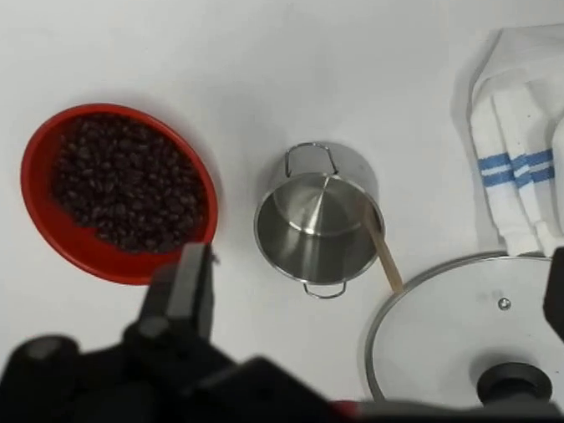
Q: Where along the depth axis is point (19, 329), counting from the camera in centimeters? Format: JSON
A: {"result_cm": 66.3}
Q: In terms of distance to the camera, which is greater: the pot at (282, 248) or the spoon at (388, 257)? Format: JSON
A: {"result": "pot"}
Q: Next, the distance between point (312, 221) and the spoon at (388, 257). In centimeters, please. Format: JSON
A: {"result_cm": 11.8}
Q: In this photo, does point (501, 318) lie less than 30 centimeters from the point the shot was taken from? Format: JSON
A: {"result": false}
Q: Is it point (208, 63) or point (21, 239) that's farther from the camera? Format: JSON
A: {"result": "point (21, 239)"}
